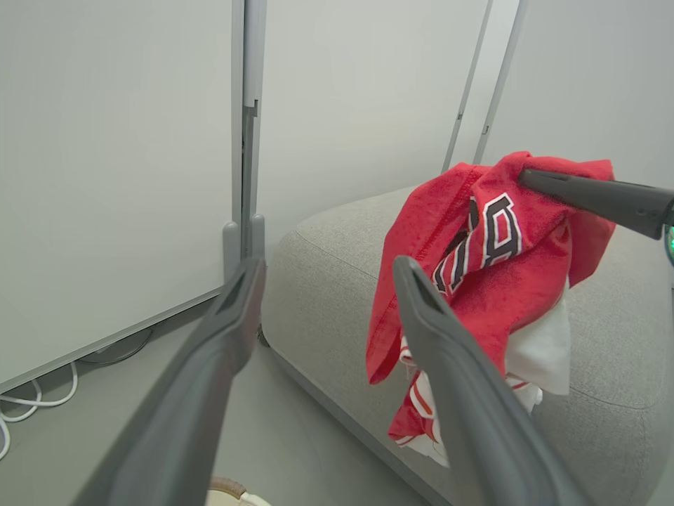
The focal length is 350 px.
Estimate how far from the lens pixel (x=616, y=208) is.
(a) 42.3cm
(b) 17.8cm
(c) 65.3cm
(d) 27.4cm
b
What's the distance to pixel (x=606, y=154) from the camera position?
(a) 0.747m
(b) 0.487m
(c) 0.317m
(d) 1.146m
d
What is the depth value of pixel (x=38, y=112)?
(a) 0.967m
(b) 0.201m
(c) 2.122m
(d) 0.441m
d
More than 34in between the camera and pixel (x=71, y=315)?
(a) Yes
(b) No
b
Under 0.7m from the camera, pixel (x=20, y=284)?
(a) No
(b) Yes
b
